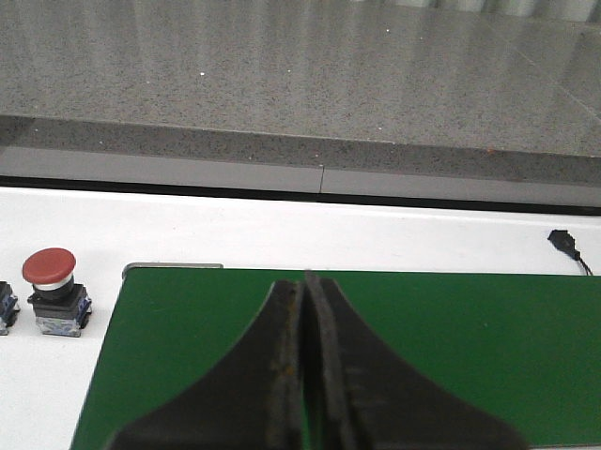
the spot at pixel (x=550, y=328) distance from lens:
365 millimeters.
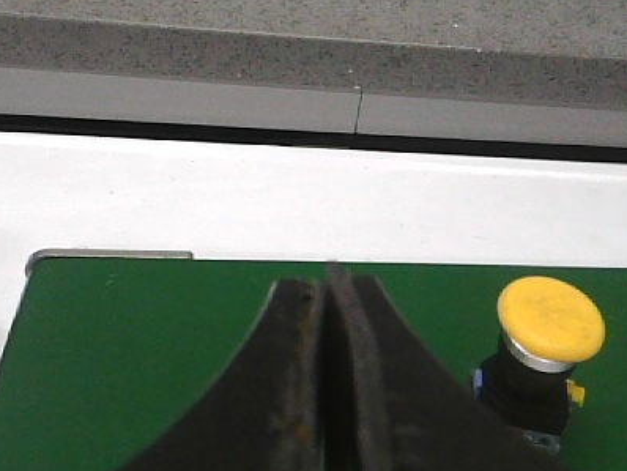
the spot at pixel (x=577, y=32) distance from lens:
549 millimeters.
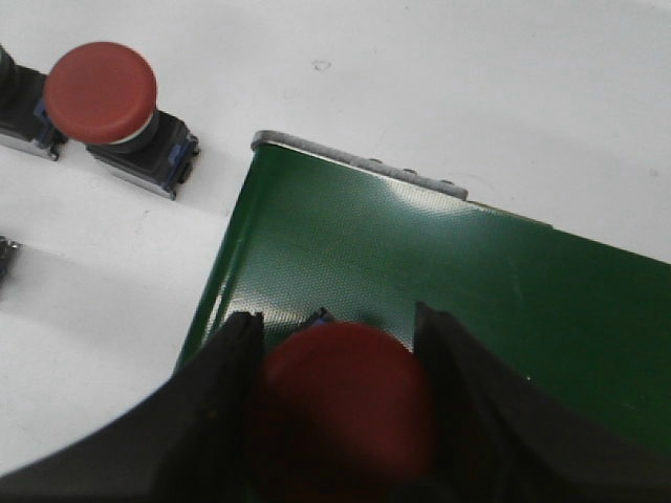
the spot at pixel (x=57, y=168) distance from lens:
251 millimeters.
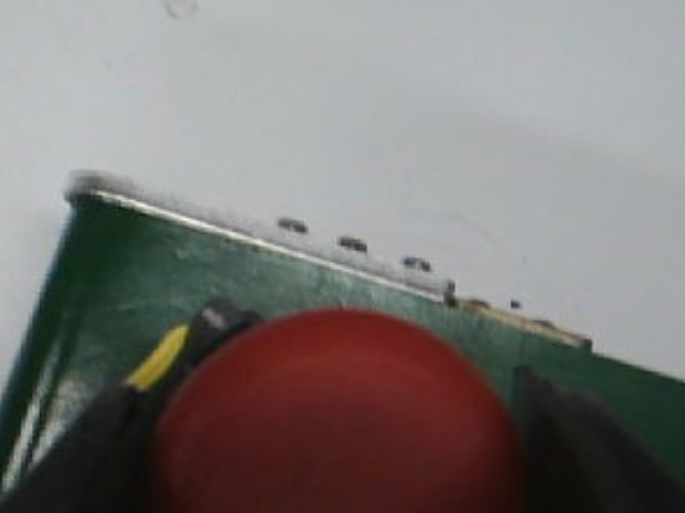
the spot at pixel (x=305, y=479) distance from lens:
108 millimeters.
